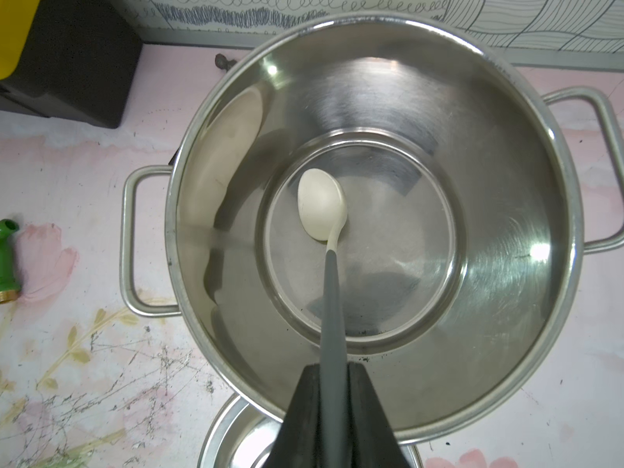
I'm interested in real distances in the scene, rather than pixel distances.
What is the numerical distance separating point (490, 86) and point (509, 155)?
51 mm

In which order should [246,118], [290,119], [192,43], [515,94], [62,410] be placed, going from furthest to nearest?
1. [192,43]
2. [62,410]
3. [290,119]
4. [246,118]
5. [515,94]

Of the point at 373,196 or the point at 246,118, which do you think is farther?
the point at 373,196

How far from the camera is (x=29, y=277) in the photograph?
40.1 centimetres

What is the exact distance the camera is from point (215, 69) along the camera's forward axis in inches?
15.56

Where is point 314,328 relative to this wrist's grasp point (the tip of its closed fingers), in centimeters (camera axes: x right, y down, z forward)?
(-0.3, 5.8, 22.6)

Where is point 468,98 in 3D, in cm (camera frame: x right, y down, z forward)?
(12.5, -10.1, 19.8)

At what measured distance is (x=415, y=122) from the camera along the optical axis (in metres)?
0.271

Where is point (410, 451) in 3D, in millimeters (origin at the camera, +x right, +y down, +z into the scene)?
(112, 228, 292)

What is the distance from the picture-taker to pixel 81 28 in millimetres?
324

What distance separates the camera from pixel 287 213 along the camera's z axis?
0.345 meters

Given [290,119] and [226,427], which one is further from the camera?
[226,427]

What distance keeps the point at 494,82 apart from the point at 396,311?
9.14 inches

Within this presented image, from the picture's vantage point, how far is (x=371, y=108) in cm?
27.7

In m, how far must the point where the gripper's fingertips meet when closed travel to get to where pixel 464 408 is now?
0.106

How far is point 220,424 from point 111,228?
28.8 cm

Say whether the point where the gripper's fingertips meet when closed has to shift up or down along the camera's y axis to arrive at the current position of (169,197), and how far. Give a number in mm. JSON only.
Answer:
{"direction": "up", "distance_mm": 72}

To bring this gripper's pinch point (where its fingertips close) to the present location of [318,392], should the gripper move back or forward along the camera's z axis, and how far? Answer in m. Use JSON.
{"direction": "back", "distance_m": 0.017}

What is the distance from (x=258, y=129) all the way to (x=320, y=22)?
0.096 metres

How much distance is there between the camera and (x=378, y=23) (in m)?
0.183

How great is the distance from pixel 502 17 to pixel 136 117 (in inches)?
20.42

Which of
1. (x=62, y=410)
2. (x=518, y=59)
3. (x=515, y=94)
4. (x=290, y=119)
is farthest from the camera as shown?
(x=62, y=410)

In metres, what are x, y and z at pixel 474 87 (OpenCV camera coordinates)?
(0.123, -0.103, 0.186)

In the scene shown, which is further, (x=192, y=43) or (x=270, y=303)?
(x=192, y=43)

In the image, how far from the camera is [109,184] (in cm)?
40.0

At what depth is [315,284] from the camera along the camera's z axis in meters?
0.329

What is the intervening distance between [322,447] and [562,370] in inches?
14.30
